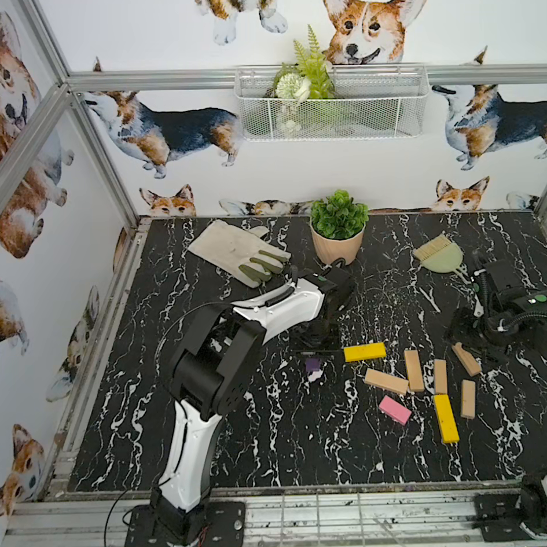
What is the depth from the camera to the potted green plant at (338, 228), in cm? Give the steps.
Edge pixels: (311, 228), (364, 228)
Physical size ≈ 12.9 cm
Apparent size = 364 - 311 = 53 px
Focal length ≈ 430 px
Distance from the camera = focal length * physical size / apparent size = 430 * 12.9 / 53 = 104.7 cm
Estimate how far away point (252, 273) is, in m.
1.106
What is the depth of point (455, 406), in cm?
88.7
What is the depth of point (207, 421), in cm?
54.8
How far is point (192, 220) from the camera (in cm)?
123.8
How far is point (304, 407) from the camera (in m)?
0.891
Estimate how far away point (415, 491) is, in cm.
80.6
